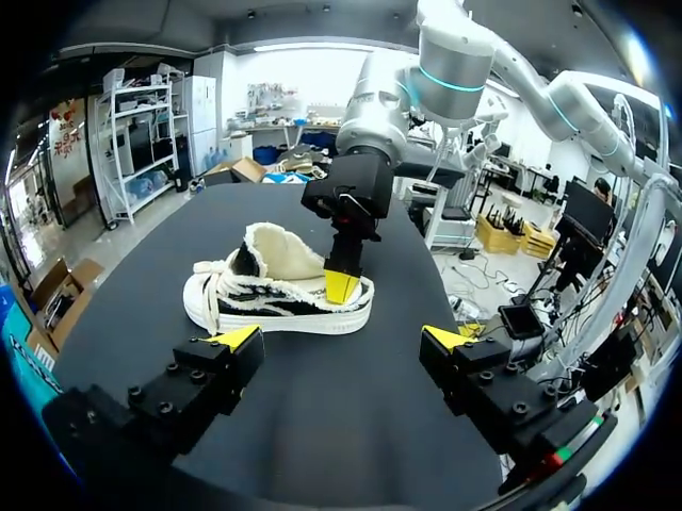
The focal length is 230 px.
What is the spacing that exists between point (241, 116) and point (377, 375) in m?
5.10

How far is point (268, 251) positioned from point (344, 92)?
188.62 inches

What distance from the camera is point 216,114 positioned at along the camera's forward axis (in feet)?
10.88

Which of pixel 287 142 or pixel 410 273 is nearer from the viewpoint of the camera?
pixel 410 273

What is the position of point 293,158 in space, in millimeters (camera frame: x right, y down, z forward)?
(-313, -580, 1317)

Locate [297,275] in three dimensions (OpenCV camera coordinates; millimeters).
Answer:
(-61, 34, 298)

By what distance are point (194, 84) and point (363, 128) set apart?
4179mm

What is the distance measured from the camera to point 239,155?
308.8 centimetres

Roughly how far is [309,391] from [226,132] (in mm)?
4805

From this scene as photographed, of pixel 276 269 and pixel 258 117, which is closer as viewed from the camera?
pixel 276 269

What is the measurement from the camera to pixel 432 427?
0.17m

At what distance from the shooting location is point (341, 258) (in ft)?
0.81

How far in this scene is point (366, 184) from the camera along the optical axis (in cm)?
24.2

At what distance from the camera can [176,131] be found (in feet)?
8.37

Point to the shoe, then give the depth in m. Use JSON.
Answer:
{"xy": [268, 293], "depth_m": 0.220}

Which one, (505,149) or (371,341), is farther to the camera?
(505,149)

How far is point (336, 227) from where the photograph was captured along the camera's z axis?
0.26m

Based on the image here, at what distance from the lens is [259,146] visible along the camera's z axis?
3990 mm
